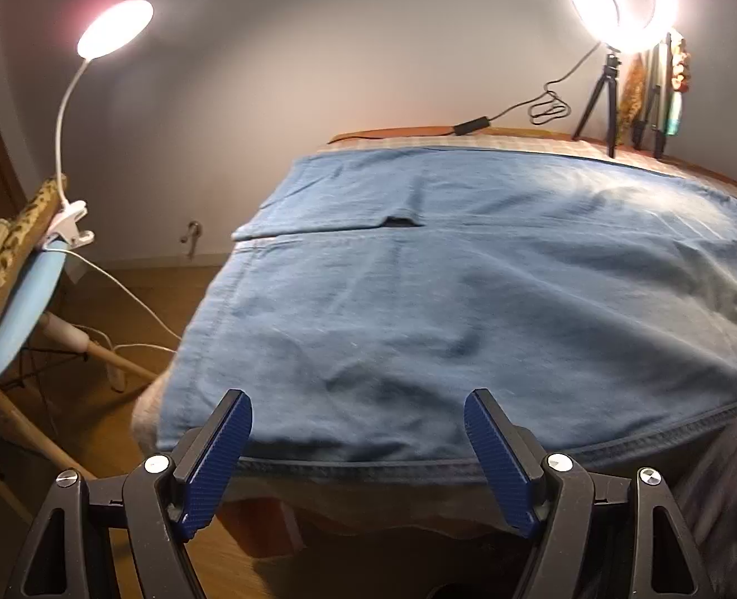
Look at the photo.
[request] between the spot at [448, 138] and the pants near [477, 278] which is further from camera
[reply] It would be the spot at [448, 138].
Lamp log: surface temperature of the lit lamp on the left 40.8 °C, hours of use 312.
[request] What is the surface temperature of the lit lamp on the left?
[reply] The lamp's surface temperature is 40.8 °C.
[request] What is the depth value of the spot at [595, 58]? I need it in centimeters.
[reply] The spot at [595, 58] sits about 42.0 cm away.
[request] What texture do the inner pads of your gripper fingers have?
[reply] The blue pads have a ridged texture.
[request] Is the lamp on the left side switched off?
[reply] No, the lamp on the left is lit.
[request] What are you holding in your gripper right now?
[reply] I'm not holding anything; my gripper is open and empty.
